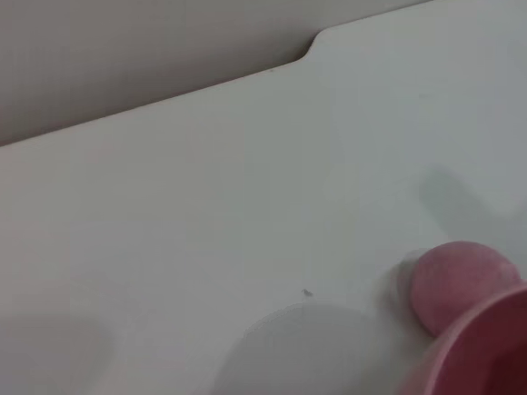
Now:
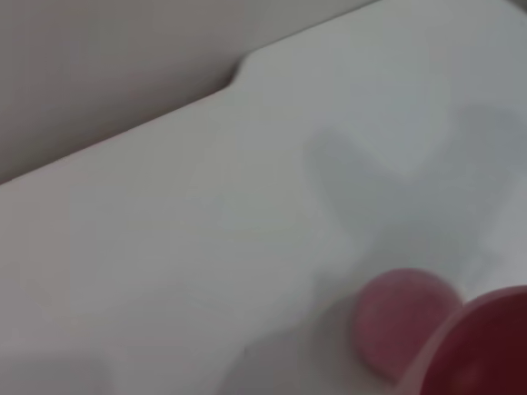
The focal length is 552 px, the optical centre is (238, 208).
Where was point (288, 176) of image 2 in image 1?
[349, 149]
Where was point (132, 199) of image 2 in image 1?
[204, 150]
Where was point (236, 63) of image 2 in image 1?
[309, 37]
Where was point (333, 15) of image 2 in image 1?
[404, 4]
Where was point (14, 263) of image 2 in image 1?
[97, 192]
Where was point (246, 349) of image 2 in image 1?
[300, 297]
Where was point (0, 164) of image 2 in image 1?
[86, 104]
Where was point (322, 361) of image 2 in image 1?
[369, 319]
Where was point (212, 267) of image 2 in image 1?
[273, 221]
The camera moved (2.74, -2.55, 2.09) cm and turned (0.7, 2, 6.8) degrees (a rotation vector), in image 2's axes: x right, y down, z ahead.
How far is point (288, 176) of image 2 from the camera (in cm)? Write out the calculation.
In image 1: (349, 149)
Lens distortion: small
Corrected for the turn = (349, 149) rotated by (-0.7, -2, -6.8) degrees = (322, 145)
Parallax in x = 322 - 288 = 34 px
Pixels from centre = 322 - 238 = 84 px
Depth = (focal length * move right - pixels from centre * move ahead) / parallax = (552 * 2.74 - 84 * 2.09) / 34 = (1512.48 - 175.56) / 34 = 1336.92 / 34 = 39.3 cm
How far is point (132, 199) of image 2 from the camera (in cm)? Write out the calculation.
In image 1: (204, 150)
Lens distortion: small
Corrected for the turn = (204, 150) rotated by (-0.7, -2, -6.8) degrees = (178, 162)
Parallax in x = 178 - 132 = 46 px
Pixels from centre = 178 - 238 = -60 px
Depth = (focal length * move right - pixels from centre * move ahead) / parallax = (552 * 2.74 - (-60) * 2.09) / 46 = (1512.48 - (-125.4)) / 46 = 1637.88 / 46 = 35.6 cm
